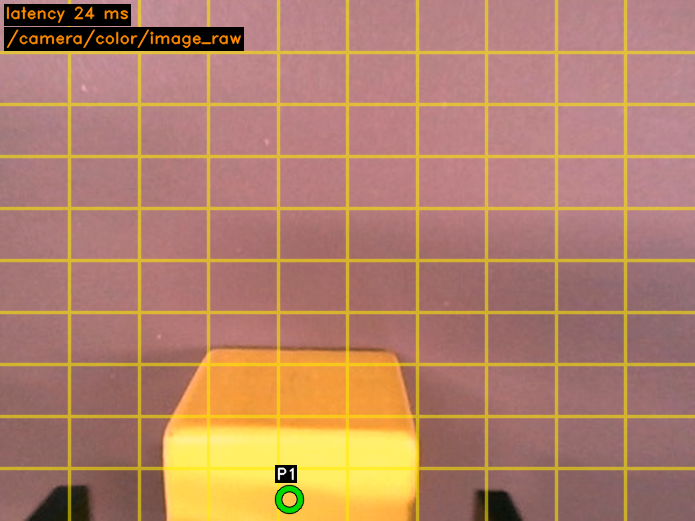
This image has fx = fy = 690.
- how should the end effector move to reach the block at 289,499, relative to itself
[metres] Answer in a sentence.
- It's 0.002 m to the right, 0.019 m up and 0.032 m back.
